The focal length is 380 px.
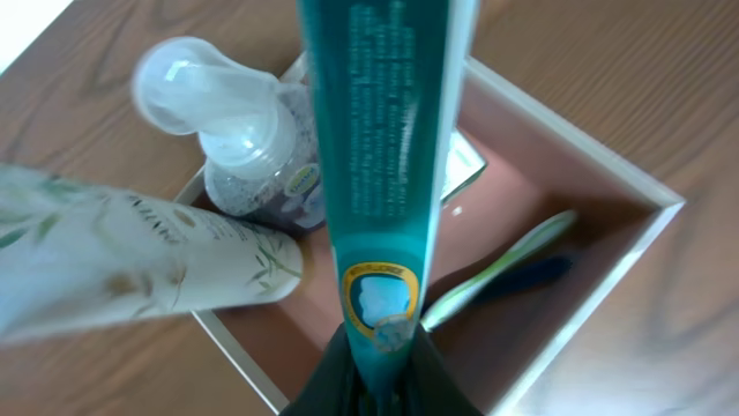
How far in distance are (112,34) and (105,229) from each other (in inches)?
13.41

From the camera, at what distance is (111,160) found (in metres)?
0.336

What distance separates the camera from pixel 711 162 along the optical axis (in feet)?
0.790

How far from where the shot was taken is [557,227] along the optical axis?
24.4 centimetres

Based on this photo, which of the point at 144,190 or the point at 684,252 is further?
the point at 144,190

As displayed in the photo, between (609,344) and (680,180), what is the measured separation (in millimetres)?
117

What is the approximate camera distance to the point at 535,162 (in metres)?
0.224

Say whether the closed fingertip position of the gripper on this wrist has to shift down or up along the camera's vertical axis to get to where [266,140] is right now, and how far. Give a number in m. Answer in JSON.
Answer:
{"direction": "up", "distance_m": 0.064}

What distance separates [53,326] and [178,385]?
0.748ft

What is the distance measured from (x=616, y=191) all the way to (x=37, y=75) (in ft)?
1.667

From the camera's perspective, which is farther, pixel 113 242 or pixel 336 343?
pixel 113 242

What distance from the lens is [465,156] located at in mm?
245

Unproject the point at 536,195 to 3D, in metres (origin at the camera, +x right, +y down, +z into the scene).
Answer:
(0.112, -0.009, 0.256)

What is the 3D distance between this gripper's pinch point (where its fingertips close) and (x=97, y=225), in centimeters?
9.9

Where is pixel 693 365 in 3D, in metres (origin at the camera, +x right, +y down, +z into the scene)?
(0.192, 0.094, 0.222)

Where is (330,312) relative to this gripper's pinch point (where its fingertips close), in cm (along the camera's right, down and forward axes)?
(-2.9, 4.1, 17.5)

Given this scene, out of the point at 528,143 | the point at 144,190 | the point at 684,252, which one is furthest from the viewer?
the point at 144,190

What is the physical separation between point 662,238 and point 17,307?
30.7cm

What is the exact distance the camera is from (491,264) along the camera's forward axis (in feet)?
0.824

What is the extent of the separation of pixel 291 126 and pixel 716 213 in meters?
0.266

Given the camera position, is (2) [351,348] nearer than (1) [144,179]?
Yes

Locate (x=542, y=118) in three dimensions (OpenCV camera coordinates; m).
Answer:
(0.081, -0.043, 0.178)

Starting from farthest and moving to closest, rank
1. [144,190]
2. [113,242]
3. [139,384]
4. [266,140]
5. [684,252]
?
[144,190] > [139,384] > [684,252] > [266,140] > [113,242]

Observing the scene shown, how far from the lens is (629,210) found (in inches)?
7.28

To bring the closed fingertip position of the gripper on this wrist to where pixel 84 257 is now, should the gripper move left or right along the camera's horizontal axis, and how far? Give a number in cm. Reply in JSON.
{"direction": "left", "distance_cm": 8.3}

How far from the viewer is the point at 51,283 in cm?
9.3

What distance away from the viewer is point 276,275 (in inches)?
8.44
